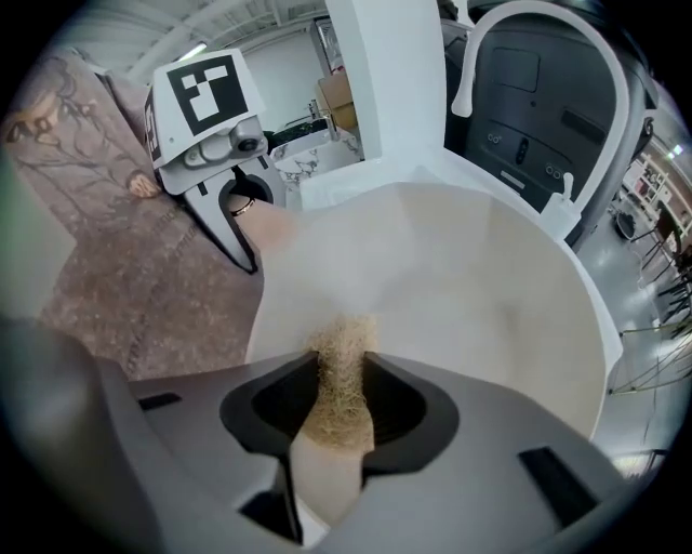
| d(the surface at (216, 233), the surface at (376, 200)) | 160 mm. |
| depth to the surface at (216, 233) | 123 mm. |
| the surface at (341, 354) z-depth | 98 mm. |
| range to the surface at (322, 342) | 105 mm. |
